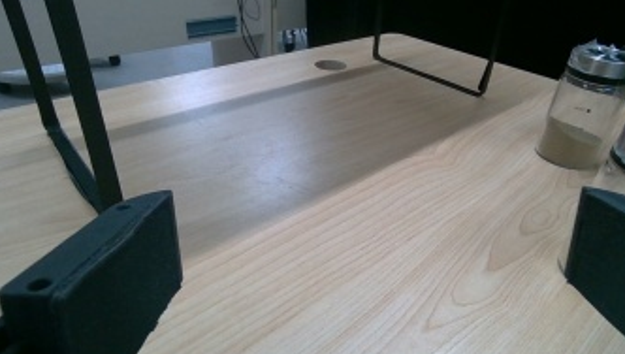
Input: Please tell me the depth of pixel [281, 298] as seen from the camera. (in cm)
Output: 27.5 cm
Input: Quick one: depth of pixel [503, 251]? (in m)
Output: 0.324 m
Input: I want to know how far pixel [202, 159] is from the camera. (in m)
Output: 0.426 m
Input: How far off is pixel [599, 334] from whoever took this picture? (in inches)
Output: 10.1 in
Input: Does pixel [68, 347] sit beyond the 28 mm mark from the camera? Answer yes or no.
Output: yes
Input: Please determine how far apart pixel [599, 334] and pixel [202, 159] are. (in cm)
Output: 36.5 cm
